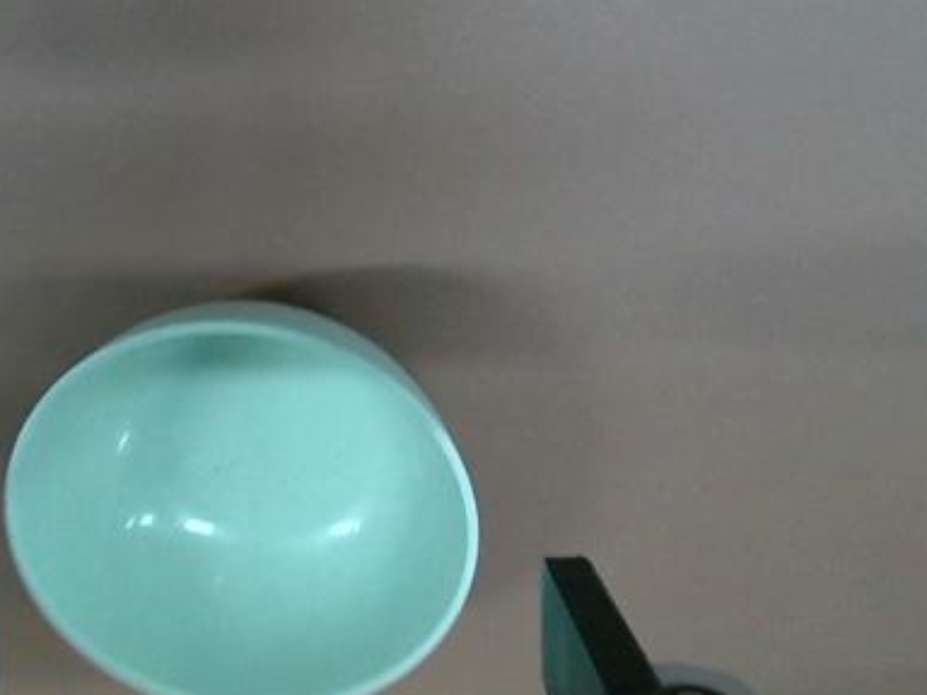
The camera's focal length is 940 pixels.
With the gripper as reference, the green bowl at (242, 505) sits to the left.
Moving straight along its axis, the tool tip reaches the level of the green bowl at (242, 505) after 14.5 cm.
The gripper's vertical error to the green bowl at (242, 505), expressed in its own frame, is 4.9 cm down.
